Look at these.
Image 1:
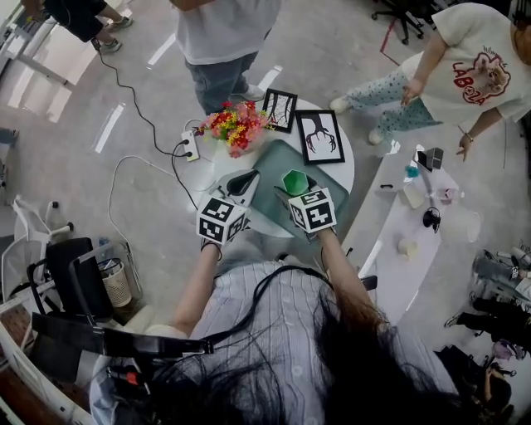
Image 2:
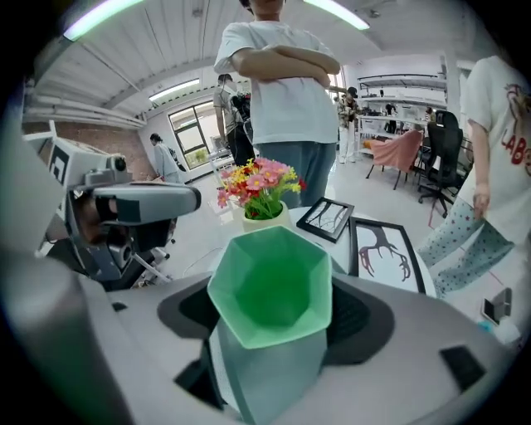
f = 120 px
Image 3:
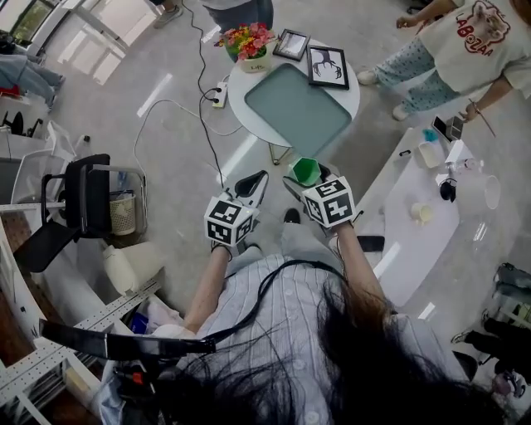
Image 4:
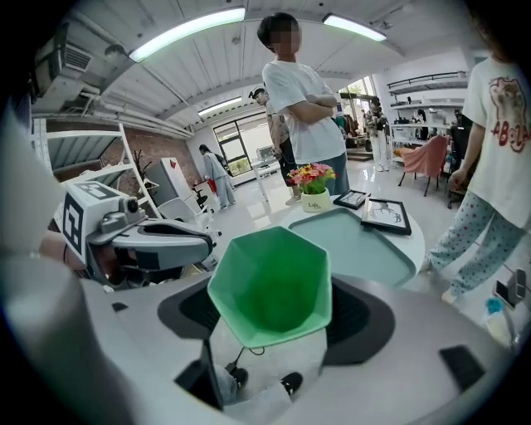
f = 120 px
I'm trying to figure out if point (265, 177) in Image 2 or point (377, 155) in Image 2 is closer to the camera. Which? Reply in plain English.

Point (265, 177) in Image 2 is nearer the lens.

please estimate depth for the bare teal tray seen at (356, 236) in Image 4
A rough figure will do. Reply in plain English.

About 0.3 m from the camera.

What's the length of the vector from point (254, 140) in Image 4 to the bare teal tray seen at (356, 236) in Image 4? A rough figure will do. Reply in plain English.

roughly 5.2 m

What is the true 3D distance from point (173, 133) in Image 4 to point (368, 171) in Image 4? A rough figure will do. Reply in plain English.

Roughly 5.4 m.

